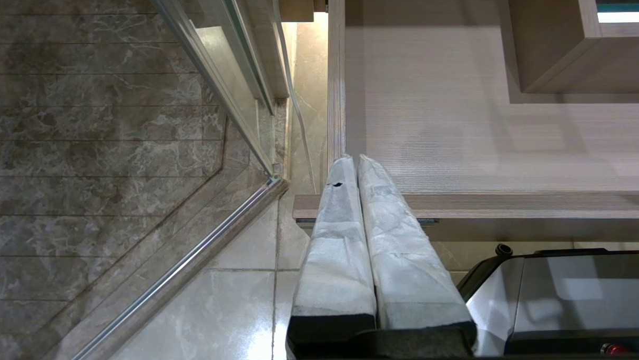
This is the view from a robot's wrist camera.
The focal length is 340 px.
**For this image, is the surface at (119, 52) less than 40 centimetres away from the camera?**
No.

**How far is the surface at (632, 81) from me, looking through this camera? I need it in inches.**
16.3 inches.

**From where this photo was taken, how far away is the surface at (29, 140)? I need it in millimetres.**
712 millimetres.

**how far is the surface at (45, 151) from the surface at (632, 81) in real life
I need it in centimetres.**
98.9 centimetres.

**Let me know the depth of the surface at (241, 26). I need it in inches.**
17.7 inches.

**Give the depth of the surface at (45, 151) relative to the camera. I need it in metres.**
0.702 metres.

